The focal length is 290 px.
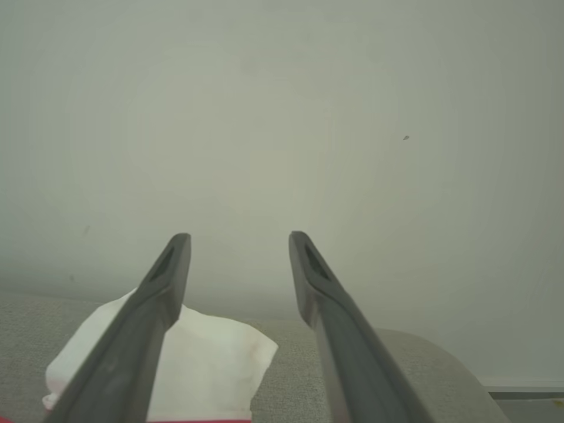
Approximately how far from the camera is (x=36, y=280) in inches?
15.09

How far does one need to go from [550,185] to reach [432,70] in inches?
10.65

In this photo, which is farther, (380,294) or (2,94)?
(380,294)

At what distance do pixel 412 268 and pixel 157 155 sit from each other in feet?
1.326

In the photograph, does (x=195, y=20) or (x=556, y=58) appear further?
(x=556, y=58)

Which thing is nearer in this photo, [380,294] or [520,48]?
[520,48]

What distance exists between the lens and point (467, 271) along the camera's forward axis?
0.482 meters

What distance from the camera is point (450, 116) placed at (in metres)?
0.374

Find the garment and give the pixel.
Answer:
(208,359)

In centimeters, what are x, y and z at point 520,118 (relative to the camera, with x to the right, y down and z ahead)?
(29.8, -11.6, 39.3)

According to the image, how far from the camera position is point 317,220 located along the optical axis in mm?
409

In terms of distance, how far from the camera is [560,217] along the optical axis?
0.475 metres

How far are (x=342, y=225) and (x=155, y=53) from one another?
310 millimetres

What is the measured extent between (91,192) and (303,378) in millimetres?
336

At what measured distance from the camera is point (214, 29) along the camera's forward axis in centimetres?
30.8

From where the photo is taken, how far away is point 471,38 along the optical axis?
1.120 ft

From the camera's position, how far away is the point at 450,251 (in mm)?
459

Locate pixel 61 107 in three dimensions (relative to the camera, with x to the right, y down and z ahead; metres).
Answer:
(-0.255, -0.122, 0.314)
